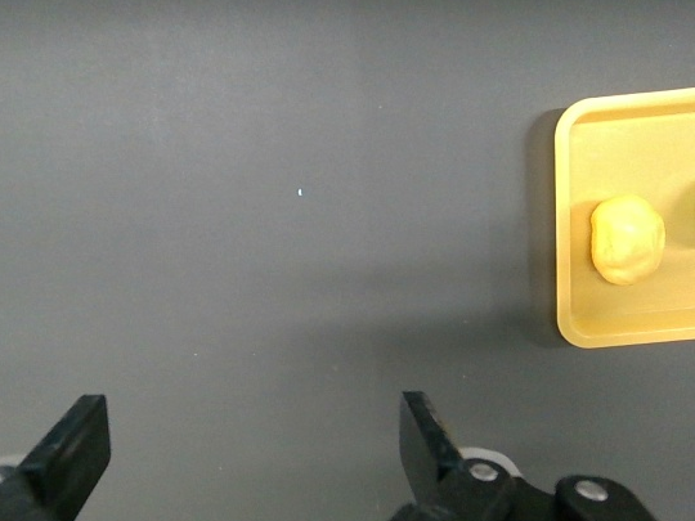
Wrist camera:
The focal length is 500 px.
> how long is the potato actually, not in the image
In metres, please. Format: JSON
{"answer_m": 0.094}
> Give me the depth of the tray. In metres, please. Format: JSON
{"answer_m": 0.533}
